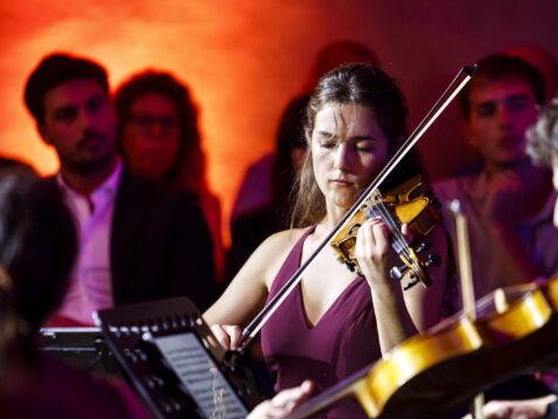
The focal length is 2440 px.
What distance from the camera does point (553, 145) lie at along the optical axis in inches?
158

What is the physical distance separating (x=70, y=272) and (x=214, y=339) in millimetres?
1306

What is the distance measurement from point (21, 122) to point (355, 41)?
1.47 meters

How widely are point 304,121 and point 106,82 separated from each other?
2.23 m

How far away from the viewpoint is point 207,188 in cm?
991

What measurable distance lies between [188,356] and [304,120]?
2.18 meters

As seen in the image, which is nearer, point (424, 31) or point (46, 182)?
point (46, 182)

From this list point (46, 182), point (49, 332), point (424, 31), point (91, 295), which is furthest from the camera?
point (424, 31)

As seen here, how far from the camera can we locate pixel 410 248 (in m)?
5.54

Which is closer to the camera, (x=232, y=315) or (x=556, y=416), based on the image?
(x=556, y=416)

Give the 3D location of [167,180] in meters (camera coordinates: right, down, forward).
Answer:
(-0.43, -0.11, 9.49)

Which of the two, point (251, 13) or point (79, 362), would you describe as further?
point (251, 13)

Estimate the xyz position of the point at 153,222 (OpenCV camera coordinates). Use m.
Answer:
(-0.42, 0.04, 8.20)

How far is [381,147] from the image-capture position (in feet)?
19.9

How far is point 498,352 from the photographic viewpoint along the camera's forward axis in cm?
375

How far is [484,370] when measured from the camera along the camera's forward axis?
150 inches

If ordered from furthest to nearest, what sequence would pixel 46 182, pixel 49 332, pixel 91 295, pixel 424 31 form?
pixel 424 31 > pixel 91 295 > pixel 49 332 > pixel 46 182

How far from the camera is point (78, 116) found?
8.60 metres

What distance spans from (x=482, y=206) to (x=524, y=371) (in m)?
5.41

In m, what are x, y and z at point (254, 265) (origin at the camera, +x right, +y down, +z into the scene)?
(-0.07, 0.15, 6.52)

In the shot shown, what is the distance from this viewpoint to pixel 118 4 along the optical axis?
34.3 feet

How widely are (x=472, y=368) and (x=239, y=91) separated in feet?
22.9

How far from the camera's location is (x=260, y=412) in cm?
412
